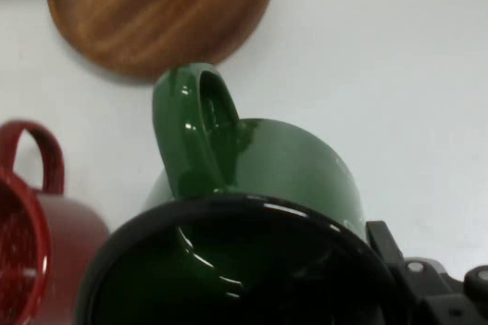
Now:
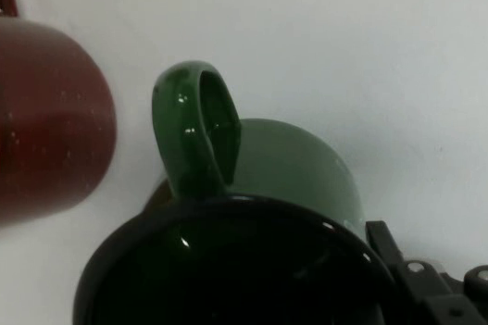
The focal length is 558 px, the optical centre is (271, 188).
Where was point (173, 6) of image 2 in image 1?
hidden
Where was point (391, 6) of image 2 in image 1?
hidden
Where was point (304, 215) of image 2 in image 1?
moved
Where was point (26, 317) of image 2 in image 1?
out of view
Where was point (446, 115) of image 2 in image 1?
hidden
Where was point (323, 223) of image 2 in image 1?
moved
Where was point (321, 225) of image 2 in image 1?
moved
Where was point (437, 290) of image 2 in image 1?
on the gripper
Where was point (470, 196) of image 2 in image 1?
out of view
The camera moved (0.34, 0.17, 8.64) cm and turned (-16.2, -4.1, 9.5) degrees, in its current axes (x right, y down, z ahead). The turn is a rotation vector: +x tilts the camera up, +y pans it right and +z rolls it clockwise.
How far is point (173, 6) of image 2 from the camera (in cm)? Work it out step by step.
Match in image 1: hidden, so can't triangulate
Depth ≈ 23.3 cm
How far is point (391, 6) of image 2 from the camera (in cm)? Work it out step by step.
Match in image 1: hidden, so can't triangulate
Depth ≈ 21.8 cm
